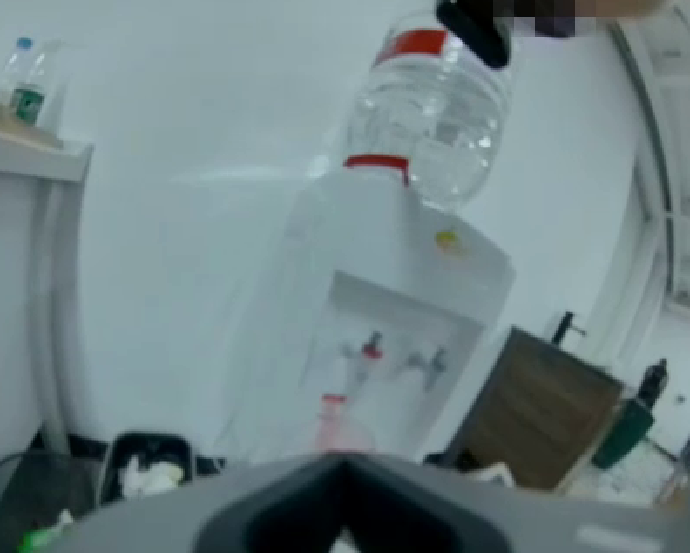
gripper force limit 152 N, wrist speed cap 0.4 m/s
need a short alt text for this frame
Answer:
Tilted view of a white water cooler against a pale wall, with the gripper at the bottom edge.
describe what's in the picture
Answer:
A tilted wrist-camera view of a white water dispenser with a large clear jug on top, a pinkish item under its taps, bins at lower left, a brown panel at right and small bottles on a ledge at upper left.
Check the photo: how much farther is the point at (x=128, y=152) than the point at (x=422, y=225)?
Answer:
Roughly 13.7 cm farther from the camera.
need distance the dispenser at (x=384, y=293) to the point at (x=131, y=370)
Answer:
Best guess: 60.0 cm.
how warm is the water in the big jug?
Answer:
Can't tell the water's temperature from a photo.
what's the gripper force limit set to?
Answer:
The gripper force limit is 152 N.
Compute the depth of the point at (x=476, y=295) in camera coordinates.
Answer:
32.9 cm from the camera.
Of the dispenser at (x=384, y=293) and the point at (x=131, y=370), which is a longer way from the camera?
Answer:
My answer is the point at (x=131, y=370).
